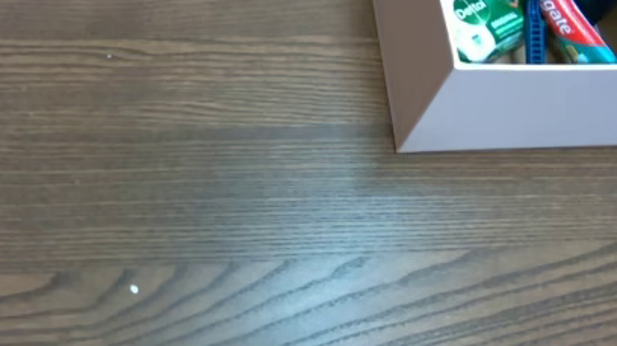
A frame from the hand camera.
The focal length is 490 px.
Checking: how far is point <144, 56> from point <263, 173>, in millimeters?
My estimate is 117 mm.
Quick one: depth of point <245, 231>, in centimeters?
About 30.2 cm.
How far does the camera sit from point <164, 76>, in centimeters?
Approximately 33.7 cm.
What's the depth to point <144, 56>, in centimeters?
Depth: 34.1 cm.
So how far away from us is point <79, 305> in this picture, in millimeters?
The depth is 275 mm.
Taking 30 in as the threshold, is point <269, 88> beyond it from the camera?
no
